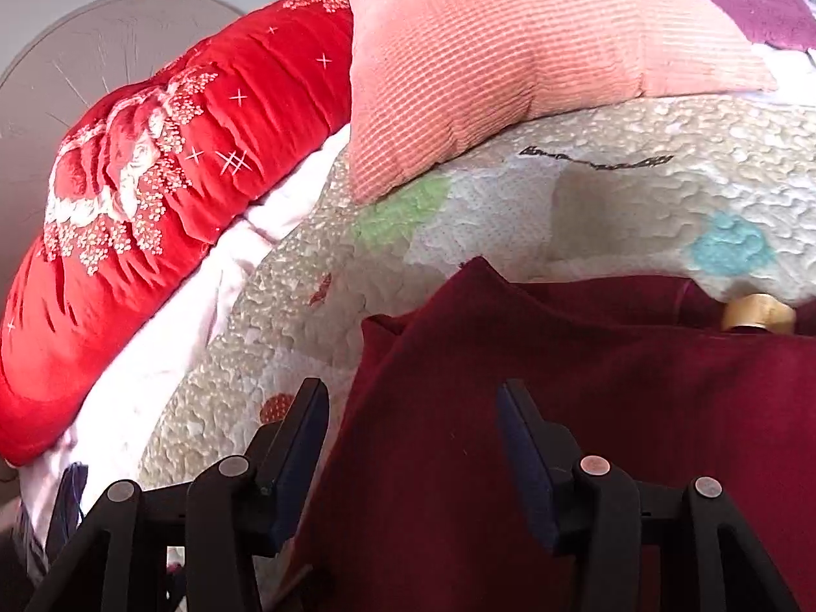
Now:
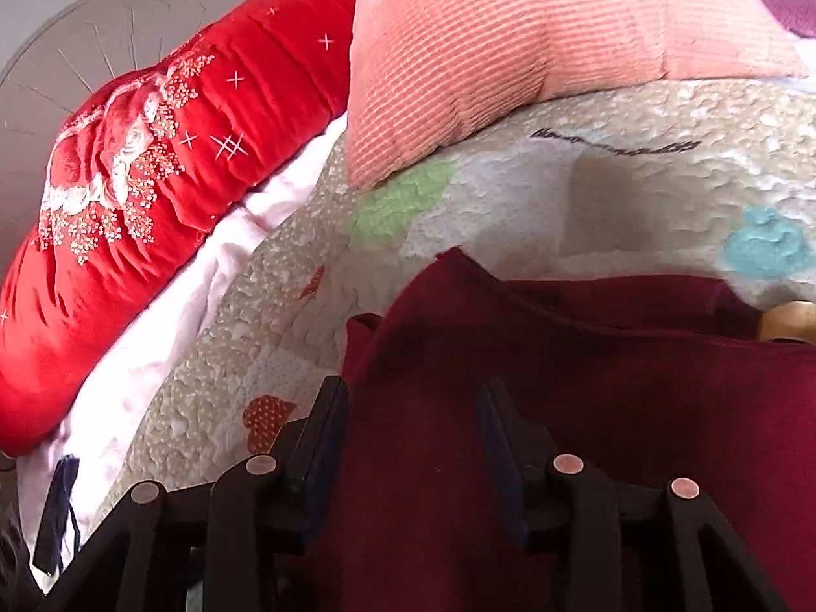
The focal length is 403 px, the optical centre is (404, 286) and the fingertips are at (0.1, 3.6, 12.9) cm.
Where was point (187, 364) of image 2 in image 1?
[201, 368]
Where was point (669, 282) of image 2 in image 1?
[646, 282]
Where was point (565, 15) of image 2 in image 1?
[551, 43]
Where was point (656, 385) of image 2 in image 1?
[647, 377]
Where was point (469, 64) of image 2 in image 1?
[464, 89]
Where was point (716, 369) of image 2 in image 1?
[699, 360]
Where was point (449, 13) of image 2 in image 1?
[446, 41]
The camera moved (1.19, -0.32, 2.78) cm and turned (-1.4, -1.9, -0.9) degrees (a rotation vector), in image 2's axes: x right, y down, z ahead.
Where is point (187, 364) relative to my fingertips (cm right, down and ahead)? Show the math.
Match in image 1: (201, 368)
Lens distortion: too large to triangulate
Depth by eye ≈ 30.0 cm
Right of the camera ≈ -18.3 cm
Down from the camera ≈ 6.6 cm
Offset = (right, down, depth) - fingertips = (-18.3, 6.6, 30.0) - (0.1, 3.6, 12.9) = (-18.4, 3.0, 17.1) cm
Between the fingers? no
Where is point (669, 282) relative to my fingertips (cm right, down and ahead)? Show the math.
Match in image 1: (646, 282)
Lens distortion: too large to triangulate
Depth by eye ≈ 15.4 cm
Right of the camera ≈ 12.0 cm
Down from the camera ≈ -0.2 cm
Offset = (right, down, depth) - fingertips = (12.0, -0.2, 15.4) - (0.1, 3.6, 12.9) = (11.9, -3.8, 2.5) cm
Between the fingers? no
